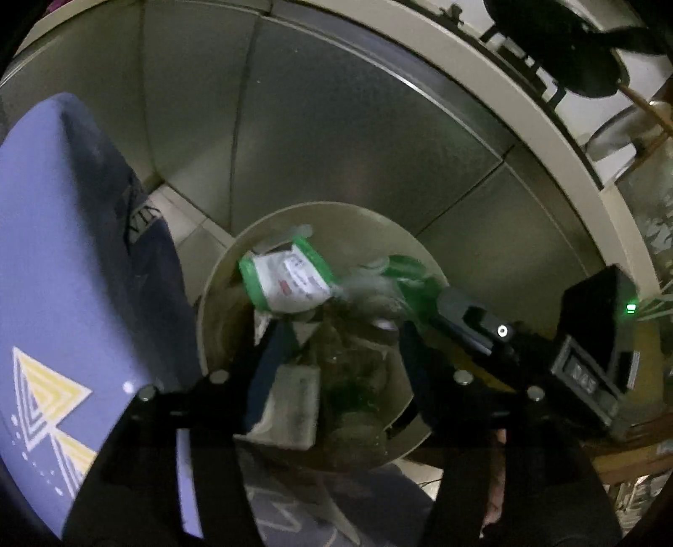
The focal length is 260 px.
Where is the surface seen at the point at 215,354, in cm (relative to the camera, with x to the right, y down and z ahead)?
(-8.6, 6.0, 15.7)

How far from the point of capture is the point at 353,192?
0.398m

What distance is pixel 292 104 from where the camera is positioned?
0.320m

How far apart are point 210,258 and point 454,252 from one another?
69.5 centimetres

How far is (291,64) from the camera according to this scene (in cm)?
26.8

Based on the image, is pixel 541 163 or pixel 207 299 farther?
pixel 541 163

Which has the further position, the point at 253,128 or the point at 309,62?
the point at 253,128

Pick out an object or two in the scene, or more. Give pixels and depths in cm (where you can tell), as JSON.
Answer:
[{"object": "white block", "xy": [295, 404], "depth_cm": 11.2}, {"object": "round beige trash bin", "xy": [219, 286], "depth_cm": 16.5}, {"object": "purple cloth", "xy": [51, 261]}]

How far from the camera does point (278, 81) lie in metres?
0.296

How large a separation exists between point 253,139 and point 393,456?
1.597 feet

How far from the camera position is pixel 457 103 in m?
0.226

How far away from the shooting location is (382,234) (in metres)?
0.233

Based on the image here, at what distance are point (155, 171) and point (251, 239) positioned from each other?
2.612 ft

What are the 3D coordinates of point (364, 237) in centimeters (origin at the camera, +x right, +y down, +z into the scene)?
(2.1, -2.8, 23.9)

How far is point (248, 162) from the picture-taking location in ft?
1.495

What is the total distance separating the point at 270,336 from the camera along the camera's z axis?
107 millimetres

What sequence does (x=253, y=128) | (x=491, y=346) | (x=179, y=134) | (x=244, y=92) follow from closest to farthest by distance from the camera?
(x=491, y=346), (x=244, y=92), (x=253, y=128), (x=179, y=134)

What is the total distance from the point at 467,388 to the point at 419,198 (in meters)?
0.318
